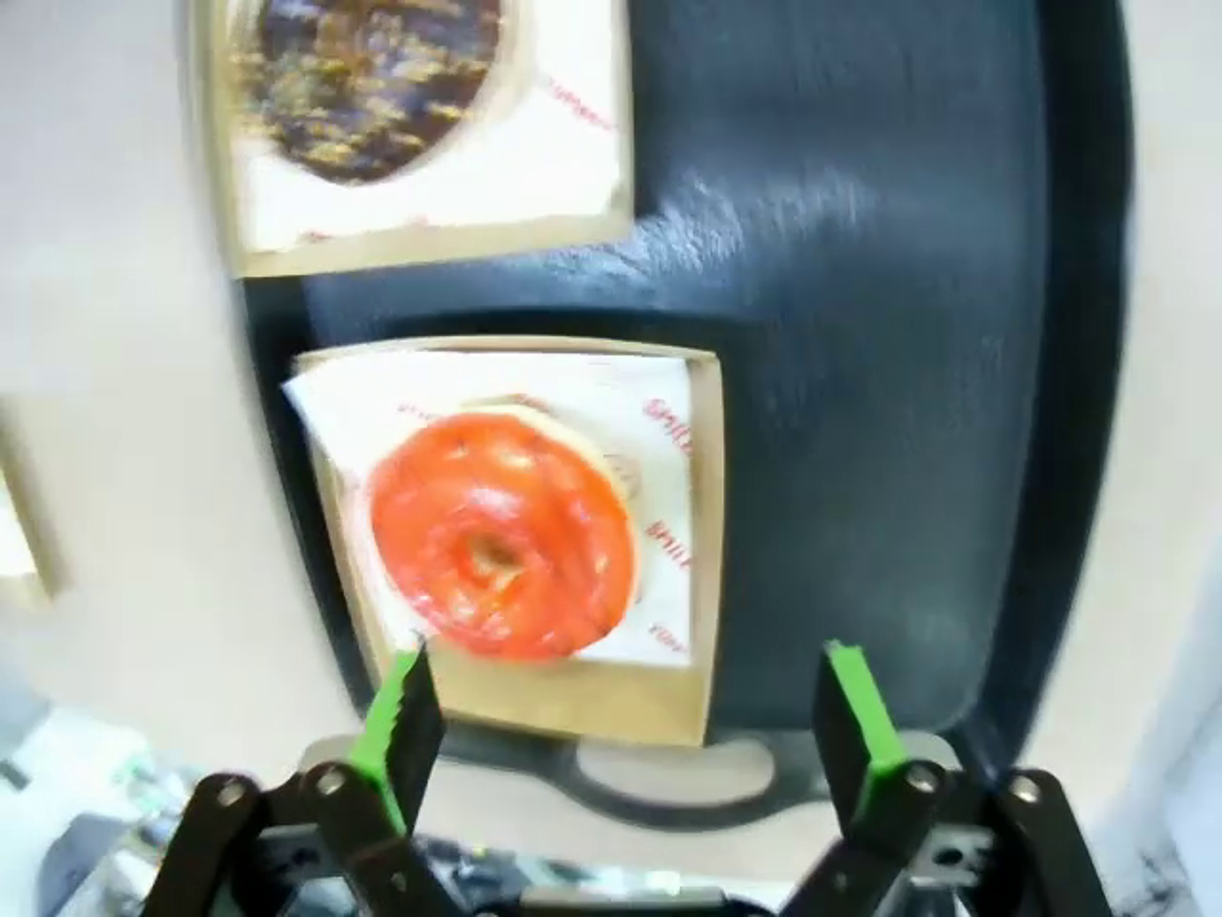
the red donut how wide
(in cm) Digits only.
9.2
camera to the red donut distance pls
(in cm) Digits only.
21.6
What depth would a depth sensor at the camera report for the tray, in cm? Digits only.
19.6
